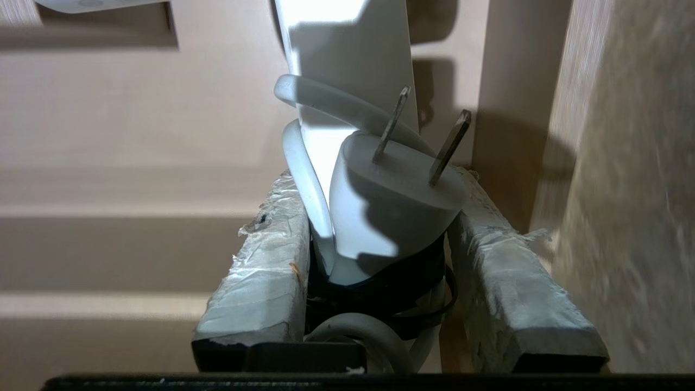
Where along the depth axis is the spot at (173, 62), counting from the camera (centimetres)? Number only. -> 29.1
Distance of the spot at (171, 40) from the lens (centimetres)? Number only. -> 28.4
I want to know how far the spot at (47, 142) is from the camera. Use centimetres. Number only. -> 31.7
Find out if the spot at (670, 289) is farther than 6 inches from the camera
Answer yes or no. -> yes
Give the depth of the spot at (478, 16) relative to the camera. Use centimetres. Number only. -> 27.0
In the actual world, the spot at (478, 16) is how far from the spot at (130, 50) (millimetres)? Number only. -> 283
